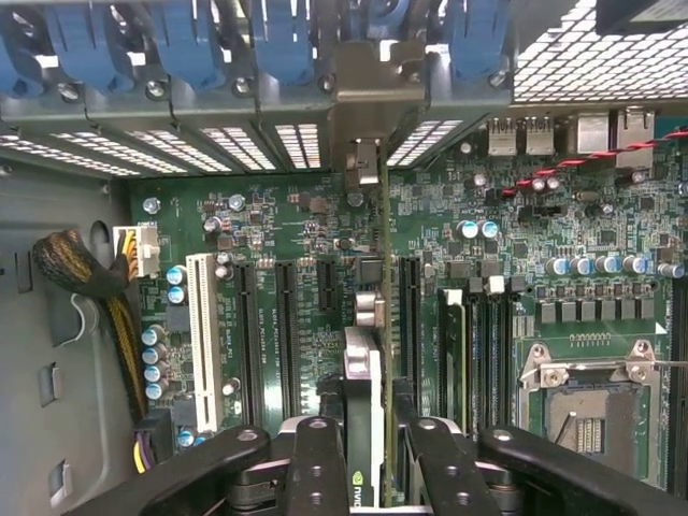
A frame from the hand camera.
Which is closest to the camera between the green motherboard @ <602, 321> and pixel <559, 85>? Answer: I'd say pixel <559, 85>.
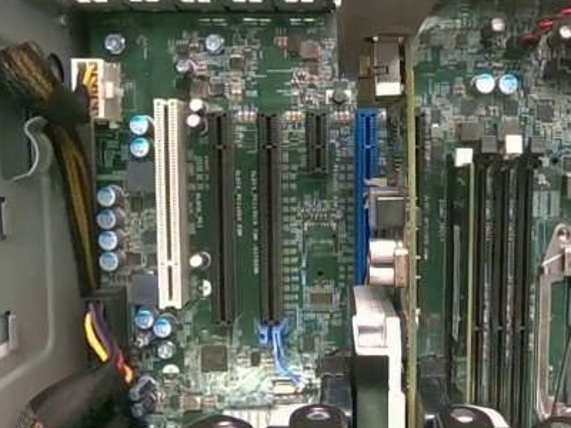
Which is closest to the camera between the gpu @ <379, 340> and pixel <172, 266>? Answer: I'd say the gpu @ <379, 340>.
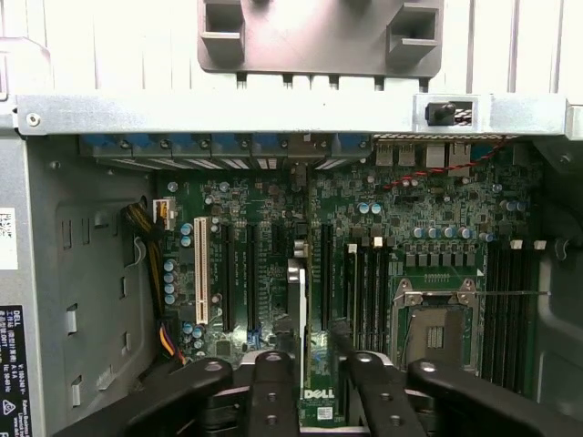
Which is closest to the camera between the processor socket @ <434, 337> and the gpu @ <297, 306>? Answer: I'd say the gpu.
